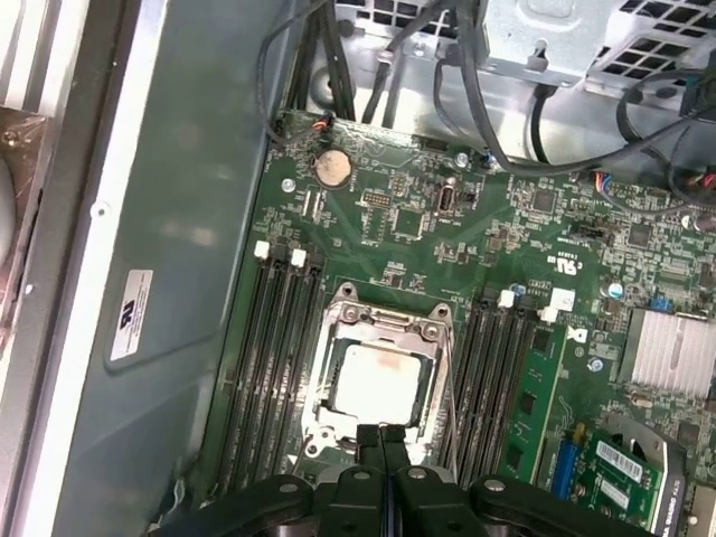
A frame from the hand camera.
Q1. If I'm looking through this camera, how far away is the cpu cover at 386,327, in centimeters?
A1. 25.0 cm

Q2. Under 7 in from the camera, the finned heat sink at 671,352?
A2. no

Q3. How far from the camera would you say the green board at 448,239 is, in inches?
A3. 10.1 in

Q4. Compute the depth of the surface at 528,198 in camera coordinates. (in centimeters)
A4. 25.5 cm

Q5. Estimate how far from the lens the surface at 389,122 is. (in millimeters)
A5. 271 mm

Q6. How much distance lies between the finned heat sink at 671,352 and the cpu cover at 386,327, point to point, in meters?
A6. 0.158 m

